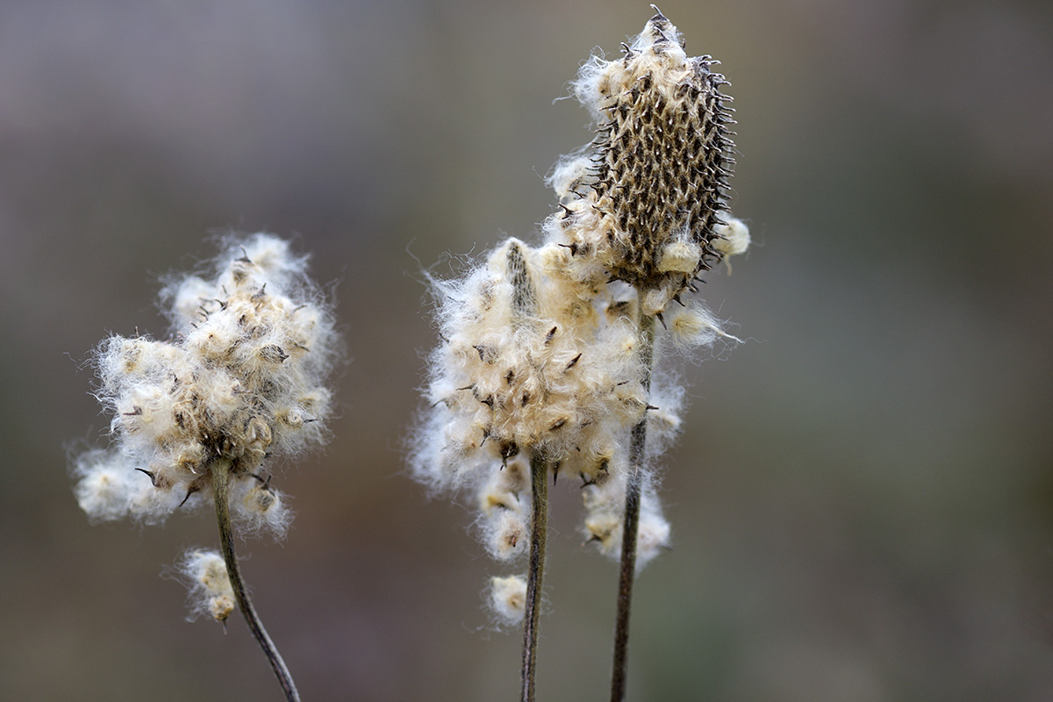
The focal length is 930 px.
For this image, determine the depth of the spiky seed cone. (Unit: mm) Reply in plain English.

The depth is 72 mm.

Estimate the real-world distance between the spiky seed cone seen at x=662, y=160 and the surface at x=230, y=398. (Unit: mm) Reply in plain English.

Somewhere around 38 mm.

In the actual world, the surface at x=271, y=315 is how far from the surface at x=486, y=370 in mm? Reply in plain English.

roughly 18 mm

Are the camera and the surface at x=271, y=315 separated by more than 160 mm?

No.

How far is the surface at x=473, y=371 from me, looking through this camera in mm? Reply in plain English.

Around 75 mm.

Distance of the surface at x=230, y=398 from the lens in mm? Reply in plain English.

About 71 mm from the camera.

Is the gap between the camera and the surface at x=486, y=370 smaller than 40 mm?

No.

